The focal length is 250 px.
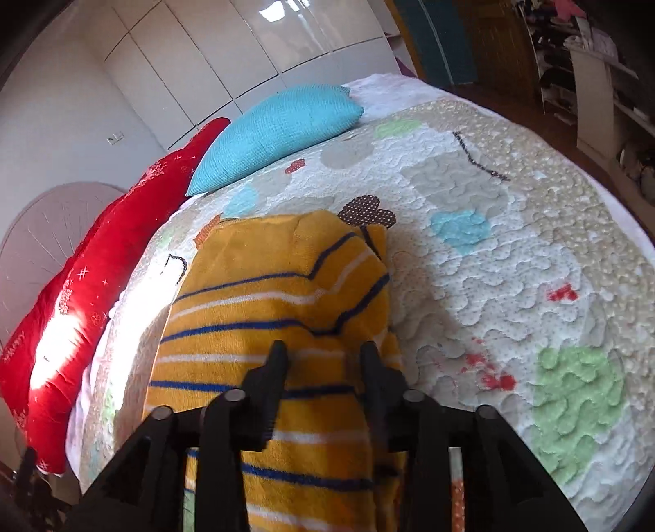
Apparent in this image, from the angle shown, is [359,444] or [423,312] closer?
[359,444]

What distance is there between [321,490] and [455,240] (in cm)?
19.9

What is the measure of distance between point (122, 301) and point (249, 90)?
1.843 metres

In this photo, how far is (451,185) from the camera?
8.87 inches

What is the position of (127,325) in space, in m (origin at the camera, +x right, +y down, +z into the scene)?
(-0.397, 0.088, 0.388)

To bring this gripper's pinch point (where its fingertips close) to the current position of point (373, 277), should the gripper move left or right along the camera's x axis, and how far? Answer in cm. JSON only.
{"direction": "right", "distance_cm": 3.3}

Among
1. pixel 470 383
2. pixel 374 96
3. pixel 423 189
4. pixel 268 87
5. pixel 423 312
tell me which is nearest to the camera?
pixel 470 383

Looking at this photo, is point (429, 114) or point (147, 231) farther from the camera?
point (147, 231)

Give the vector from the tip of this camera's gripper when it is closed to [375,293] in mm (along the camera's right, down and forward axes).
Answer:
(33, -29, 33)

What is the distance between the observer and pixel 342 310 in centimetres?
15.2

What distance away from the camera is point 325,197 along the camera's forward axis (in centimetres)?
32.0

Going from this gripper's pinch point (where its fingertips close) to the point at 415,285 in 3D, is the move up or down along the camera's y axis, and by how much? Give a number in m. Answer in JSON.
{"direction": "up", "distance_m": 0.034}

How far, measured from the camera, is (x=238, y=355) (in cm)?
13.9

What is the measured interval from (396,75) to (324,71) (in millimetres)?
948

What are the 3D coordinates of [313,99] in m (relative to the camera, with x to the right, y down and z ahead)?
(-0.019, -0.358, 0.397)

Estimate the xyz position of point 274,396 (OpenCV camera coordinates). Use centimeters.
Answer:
(-1.8, 4.3, 8.7)

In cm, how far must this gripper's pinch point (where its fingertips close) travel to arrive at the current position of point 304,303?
3.5

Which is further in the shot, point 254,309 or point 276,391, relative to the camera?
point 254,309

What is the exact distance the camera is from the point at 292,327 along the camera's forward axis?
14.1 centimetres

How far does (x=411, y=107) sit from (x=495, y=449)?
0.580 meters

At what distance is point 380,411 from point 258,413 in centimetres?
4.2

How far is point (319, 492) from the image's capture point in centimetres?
7.9

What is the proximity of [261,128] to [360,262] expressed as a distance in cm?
41.9

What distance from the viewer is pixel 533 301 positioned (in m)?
0.128

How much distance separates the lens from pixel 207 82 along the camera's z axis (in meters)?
1.365

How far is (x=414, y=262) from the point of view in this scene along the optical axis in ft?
0.648

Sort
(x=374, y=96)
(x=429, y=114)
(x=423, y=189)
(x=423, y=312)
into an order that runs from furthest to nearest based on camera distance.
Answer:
(x=374, y=96), (x=429, y=114), (x=423, y=189), (x=423, y=312)
